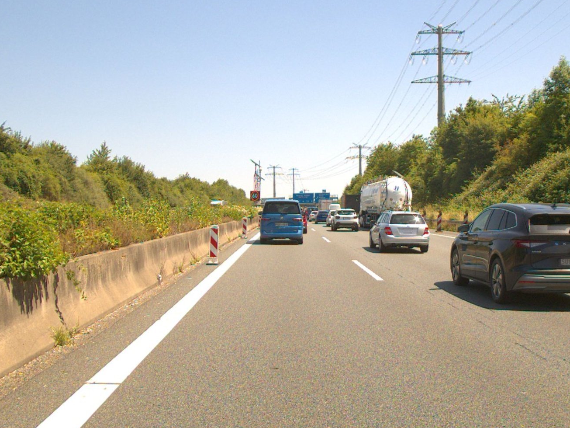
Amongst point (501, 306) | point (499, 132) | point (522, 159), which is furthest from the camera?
point (499, 132)

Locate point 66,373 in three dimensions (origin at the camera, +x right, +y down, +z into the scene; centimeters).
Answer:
(-201, 140, 660)

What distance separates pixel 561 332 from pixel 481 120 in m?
69.1

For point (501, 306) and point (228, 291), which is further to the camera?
point (228, 291)

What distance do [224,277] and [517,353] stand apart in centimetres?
907

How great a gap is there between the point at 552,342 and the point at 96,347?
512 cm

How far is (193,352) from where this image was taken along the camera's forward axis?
24.8 ft

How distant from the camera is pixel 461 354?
7.38 metres

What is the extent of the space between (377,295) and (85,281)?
5118 millimetres

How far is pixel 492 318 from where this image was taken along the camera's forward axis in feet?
31.8

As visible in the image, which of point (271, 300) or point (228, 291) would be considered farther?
point (228, 291)

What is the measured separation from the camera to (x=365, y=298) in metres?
12.1

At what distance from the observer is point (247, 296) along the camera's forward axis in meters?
12.2

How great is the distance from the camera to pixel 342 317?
32.6ft

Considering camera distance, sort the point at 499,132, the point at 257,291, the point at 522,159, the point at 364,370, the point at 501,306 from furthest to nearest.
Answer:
1. the point at 499,132
2. the point at 522,159
3. the point at 257,291
4. the point at 501,306
5. the point at 364,370

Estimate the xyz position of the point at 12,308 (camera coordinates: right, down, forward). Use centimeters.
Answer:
(-263, 87, 696)

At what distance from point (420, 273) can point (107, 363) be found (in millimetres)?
10916

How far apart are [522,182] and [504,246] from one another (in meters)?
44.8

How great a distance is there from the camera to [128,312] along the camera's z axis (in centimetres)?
1036

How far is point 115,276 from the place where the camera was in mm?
11189

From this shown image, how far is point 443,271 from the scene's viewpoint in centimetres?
1723

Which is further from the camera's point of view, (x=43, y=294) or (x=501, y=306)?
(x=501, y=306)

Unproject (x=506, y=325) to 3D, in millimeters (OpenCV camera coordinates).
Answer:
(2931, 1400, 9223)
